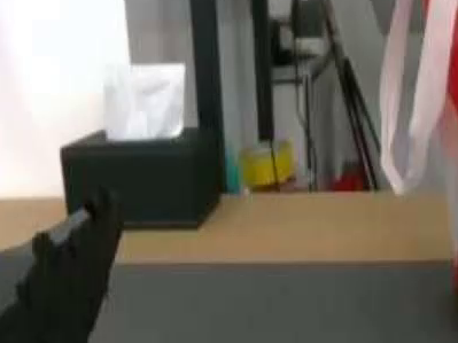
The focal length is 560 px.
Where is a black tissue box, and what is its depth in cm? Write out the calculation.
Location: (164, 181)
Opposite edges: (65, 184), (219, 176)
Size in pixels = √((219 - 65)² + (184 - 176)²) = 154 px
Real size ≈ 22.3 cm
Distance = focal length · real size / size in pixels = 560 · 22.3 / 154 = 81.1 cm
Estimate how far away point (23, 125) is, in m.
0.97
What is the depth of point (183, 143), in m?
0.78
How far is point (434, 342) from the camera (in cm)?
49.4
